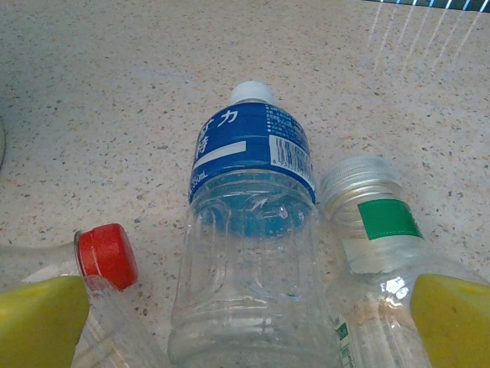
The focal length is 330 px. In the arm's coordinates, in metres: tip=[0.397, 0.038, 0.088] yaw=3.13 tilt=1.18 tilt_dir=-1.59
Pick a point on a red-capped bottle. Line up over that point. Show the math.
Red-capped bottle: at (106, 254)
Spot straight below the gripper: (246, 314)
Error right in the image ≈ -0.058 m
Error up in the image ≈ 0.029 m
Image right, in the arm's axes = (cos(yaw), sin(yaw)) = (cos(3.13), sin(3.13)) = (-1.000, 0.012)
Image up, in the arm's axes = (-sin(yaw), cos(yaw)) = (-0.012, -1.000)
Move = error right × image right + error up × image up = -0.058 × (-1.000, 0.012) + 0.029 × (-0.012, -1.000) = (0.058, -0.030) m
New position = tip + move = (0.397, 0.038) + (0.058, -0.030) = (0.455, 0.008) m
Length of the move = √(0.058² + (-0.030)²) = 0.065 m
Lined up before moving (within 0.02 m)? 0.065 ≥ 0.02, so no
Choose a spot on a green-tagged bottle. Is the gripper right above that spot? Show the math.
Green-tagged bottle: at (376, 226)
Spot straight below the gripper: (246, 314)
Error right in the image ≈ 0.058 m
Error up in the image ≈ 0.040 m
Image right, in the arm's axes = (cos(yaw), sin(yaw)) = (cos(3.13), sin(3.13)) = (-1.000, 0.012)
Image up, in the arm's axes = (-sin(yaw), cos(yaw)) = (-0.012, -1.000)
Move = error right × image right + error up × image up = 0.058 × (-1.000, 0.012) + 0.040 × (-0.012, -1.000) = (-0.058, -0.039) m
New position = tip + move = (0.397, 0.038) + (-0.058, -0.039) = (0.339, -0.001) m
Length of the move = √((-0.058)² + (-0.039)²) = 0.070 m
Lined up (within 0.02 m)? 0.070 ≥ 0.02, so no
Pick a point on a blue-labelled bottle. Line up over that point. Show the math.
Blue-labelled bottle: at (246, 242)
Spot straight below the gripper: (246, 314)
Error right in the image ≈ 0.001 m
Error up in the image ≈ 0.027 m
Image right, in the arm's axes = (cos(yaw), sin(yaw)) = (cos(3.13), sin(3.13)) = (-1.000, 0.012)
Image up, in the arm's axes = (-sin(yaw), cos(yaw)) = (-0.012, -1.000)
Move = error right × image right + error up × image up = 0.001 × (-1.000, 0.012) + 0.027 × (-0.012, -1.000) = (-0.001, -0.027) m
New position = tip + move = (0.397, 0.038) + (-0.001, -0.027) = (0.396, 0.011) m
Length of the move = √((-0.001)² + (-0.027)²) = 0.027 m
Lined up before moving (within 0.02 m)? 0.027 ≥ 0.02, so no
